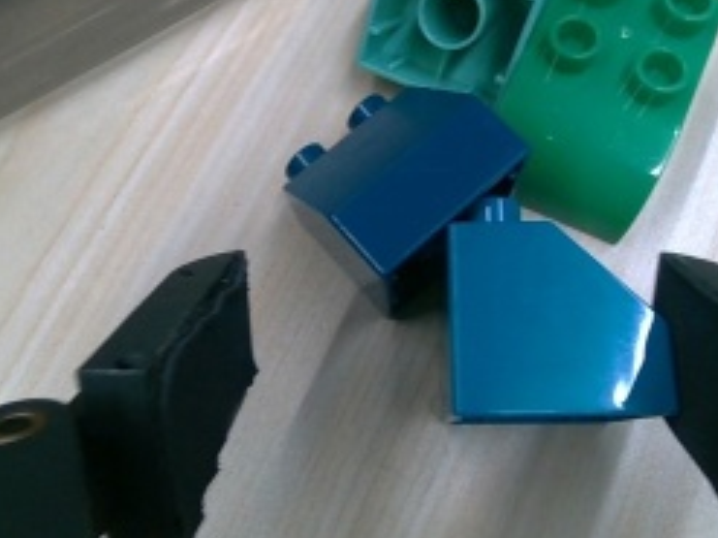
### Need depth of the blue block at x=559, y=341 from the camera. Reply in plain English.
About 9.2 centimetres from the camera.

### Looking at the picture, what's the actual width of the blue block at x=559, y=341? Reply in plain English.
Roughly 2.7 centimetres.

